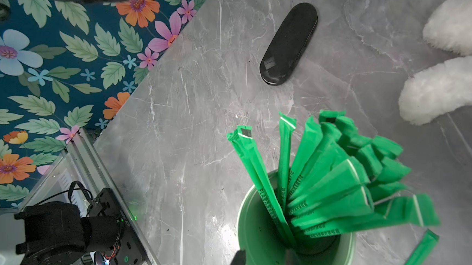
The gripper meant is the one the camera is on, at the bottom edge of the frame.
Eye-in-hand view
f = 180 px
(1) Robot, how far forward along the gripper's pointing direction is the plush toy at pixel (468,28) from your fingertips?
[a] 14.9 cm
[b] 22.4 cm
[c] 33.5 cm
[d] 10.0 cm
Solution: [b]
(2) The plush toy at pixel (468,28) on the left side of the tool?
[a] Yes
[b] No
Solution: [b]
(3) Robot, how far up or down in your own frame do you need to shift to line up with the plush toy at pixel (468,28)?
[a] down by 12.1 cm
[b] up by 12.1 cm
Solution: [b]
